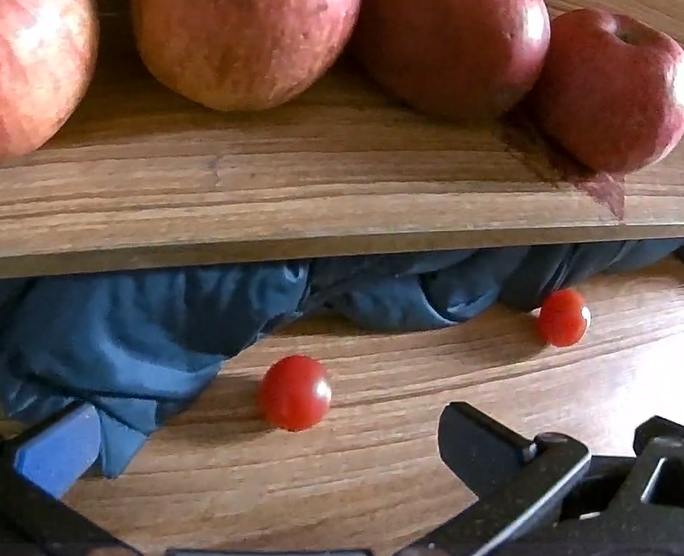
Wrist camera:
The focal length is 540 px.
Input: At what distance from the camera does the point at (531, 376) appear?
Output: Approximately 8.5 in
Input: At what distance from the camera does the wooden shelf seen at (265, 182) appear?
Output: Approximately 5.7 in
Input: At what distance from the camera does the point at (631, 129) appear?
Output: Approximately 6.2 in
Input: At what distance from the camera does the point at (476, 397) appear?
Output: Approximately 8.1 in
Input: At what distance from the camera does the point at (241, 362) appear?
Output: Approximately 7.3 in
